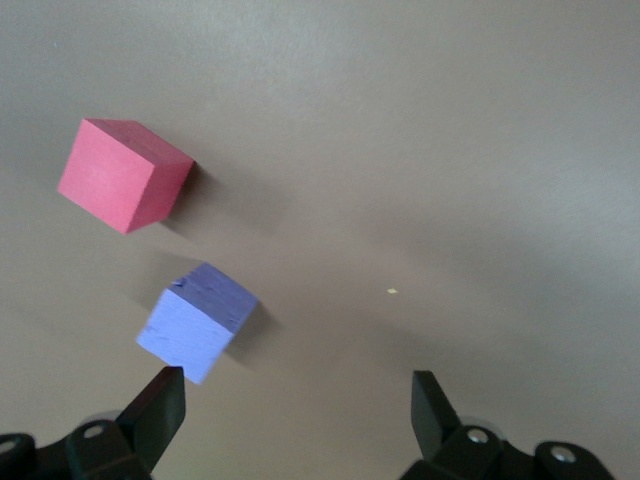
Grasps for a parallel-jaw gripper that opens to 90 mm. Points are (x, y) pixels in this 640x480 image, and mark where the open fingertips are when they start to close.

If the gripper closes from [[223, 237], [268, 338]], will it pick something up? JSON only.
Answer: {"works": false, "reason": "slips"}

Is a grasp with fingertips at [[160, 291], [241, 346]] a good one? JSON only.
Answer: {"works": true}

